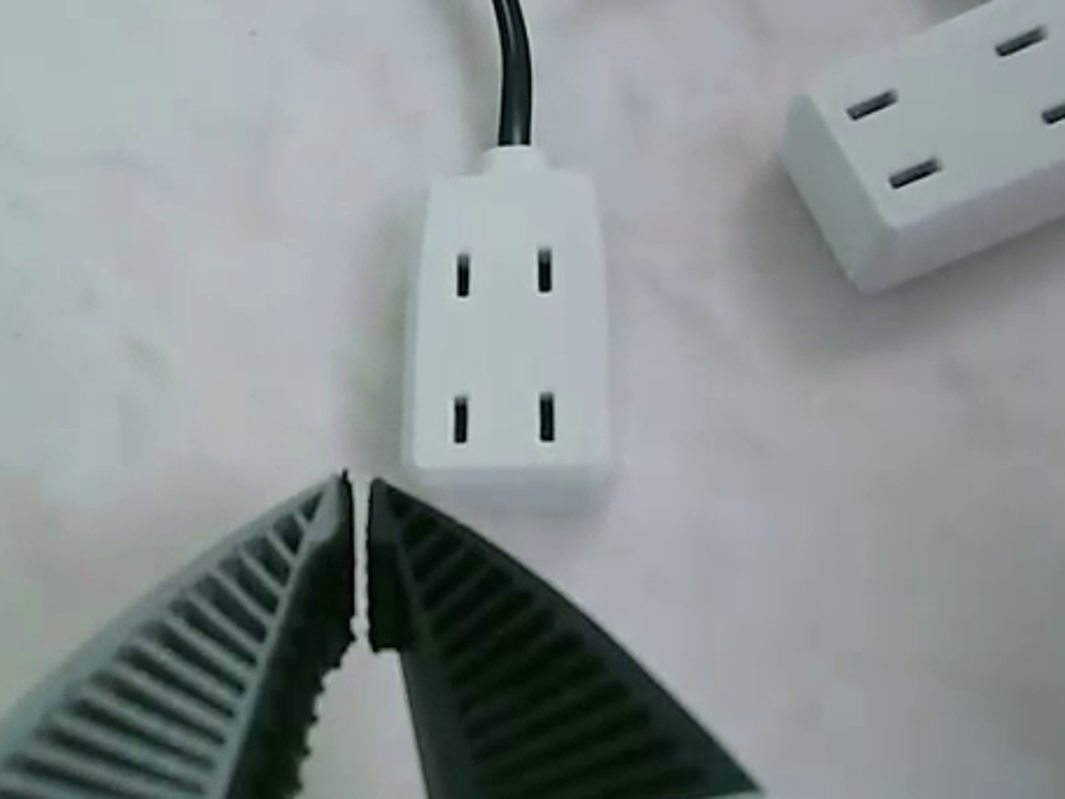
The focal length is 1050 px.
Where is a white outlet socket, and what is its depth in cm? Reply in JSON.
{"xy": [506, 324], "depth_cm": 14.8}
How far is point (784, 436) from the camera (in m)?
0.15
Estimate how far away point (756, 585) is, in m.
0.15
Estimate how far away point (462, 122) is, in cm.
18.3
